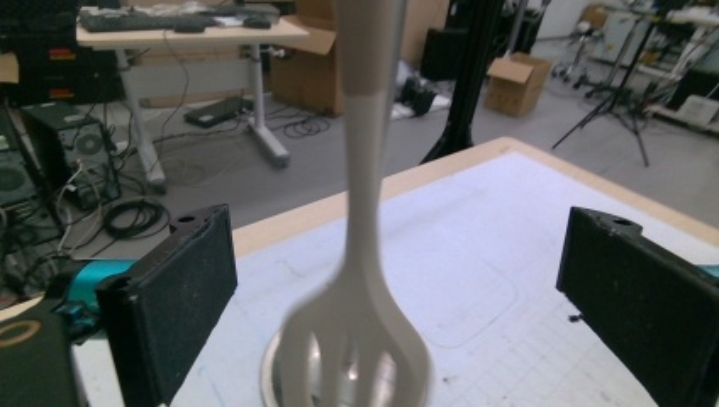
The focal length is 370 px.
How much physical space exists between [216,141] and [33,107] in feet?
2.606

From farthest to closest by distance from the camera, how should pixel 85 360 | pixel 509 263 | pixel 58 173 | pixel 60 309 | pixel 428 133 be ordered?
pixel 428 133 > pixel 58 173 > pixel 509 263 > pixel 85 360 > pixel 60 309

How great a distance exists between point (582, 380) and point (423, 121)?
2.347 metres

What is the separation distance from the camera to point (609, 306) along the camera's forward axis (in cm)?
7.9

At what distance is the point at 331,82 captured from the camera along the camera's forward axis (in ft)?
7.654

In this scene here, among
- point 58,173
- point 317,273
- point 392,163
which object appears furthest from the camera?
point 392,163

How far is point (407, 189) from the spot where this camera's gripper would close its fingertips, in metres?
0.493

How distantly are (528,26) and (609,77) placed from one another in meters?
0.891

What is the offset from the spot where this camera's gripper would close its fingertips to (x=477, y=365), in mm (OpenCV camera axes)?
(101, 146, 233)

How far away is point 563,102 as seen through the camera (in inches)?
127.02

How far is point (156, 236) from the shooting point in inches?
54.40

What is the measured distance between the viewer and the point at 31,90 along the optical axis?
6.918 ft

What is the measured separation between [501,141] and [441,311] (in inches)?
21.67

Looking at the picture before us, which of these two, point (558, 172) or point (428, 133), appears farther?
point (428, 133)

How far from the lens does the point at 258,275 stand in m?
0.416

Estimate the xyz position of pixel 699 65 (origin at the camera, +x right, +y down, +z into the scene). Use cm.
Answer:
(274.7, -111.8, 296.1)

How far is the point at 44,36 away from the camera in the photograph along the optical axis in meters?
2.016

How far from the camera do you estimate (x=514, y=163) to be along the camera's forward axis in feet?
2.323

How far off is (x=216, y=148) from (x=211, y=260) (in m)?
2.056

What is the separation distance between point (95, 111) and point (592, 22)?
493.2 cm

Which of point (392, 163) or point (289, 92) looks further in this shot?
point (289, 92)

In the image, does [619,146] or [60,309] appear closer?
[60,309]

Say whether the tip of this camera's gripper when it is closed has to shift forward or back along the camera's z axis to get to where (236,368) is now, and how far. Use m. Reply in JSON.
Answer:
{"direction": "forward", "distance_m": 0.210}

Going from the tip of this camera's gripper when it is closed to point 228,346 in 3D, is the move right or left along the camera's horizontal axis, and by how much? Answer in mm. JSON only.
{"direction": "left", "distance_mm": 132}

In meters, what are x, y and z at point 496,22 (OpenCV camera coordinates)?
(0.515, -0.683, 1.383)

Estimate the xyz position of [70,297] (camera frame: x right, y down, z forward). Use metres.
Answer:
(-0.050, 0.016, 0.063)

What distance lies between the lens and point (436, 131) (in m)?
2.444
